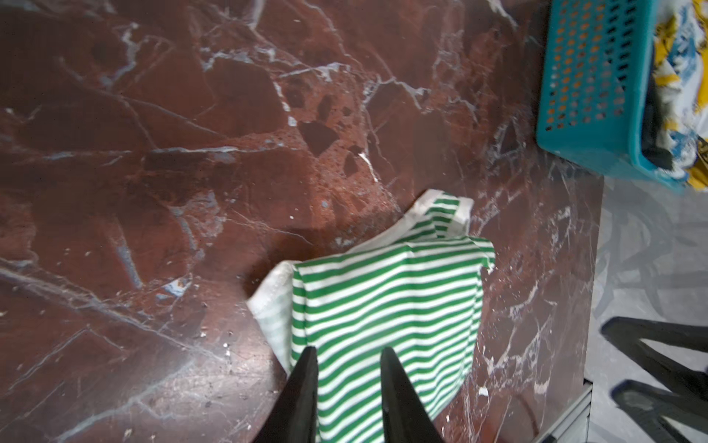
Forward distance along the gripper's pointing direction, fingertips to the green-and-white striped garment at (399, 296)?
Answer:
8.2 cm
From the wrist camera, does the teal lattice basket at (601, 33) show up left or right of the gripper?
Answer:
Right
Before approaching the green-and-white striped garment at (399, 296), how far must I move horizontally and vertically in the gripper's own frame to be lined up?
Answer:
3.7 cm to the right / 4.4 cm down
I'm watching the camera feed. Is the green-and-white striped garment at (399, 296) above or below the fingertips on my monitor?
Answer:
Above
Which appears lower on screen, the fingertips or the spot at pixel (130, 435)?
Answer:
The spot at pixel (130, 435)
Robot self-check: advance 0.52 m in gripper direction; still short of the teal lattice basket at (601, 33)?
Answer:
No
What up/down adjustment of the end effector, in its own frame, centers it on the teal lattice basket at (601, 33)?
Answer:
13.8 cm up
